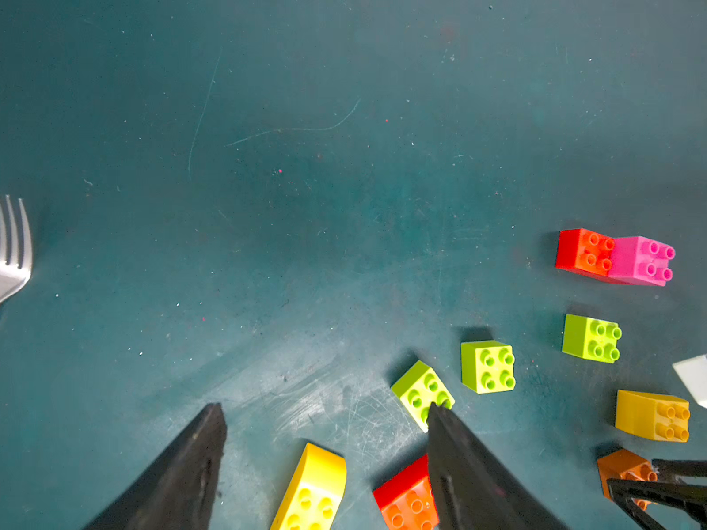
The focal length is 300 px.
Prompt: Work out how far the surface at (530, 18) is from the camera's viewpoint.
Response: 10.7in

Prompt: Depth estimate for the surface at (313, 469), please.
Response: 8.0in

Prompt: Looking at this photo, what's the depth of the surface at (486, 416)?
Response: 10.0in

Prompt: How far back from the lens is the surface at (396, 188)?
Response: 9.4in

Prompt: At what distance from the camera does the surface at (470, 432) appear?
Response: 3.3in

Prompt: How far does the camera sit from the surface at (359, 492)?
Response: 8.9in

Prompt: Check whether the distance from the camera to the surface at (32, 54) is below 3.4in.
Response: nope

